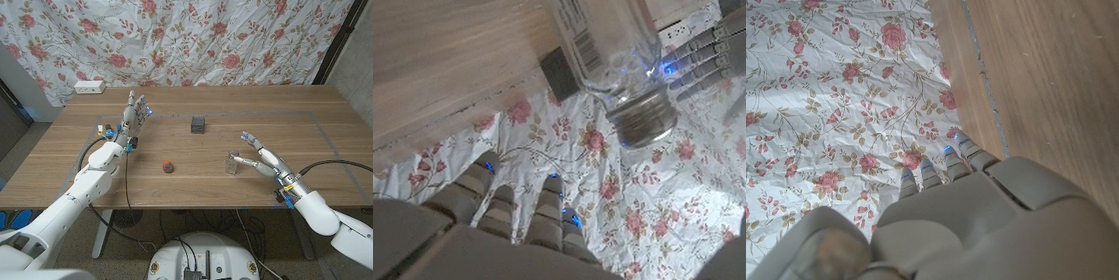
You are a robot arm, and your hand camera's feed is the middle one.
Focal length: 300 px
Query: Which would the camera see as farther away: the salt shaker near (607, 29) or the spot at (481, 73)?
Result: spot at (481, 73)
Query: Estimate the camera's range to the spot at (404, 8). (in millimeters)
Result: 141
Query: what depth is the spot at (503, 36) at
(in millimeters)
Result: 238
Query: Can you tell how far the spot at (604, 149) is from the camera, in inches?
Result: 32.4
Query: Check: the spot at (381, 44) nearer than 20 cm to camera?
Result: Yes.
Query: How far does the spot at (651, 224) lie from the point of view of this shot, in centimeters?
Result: 84.2
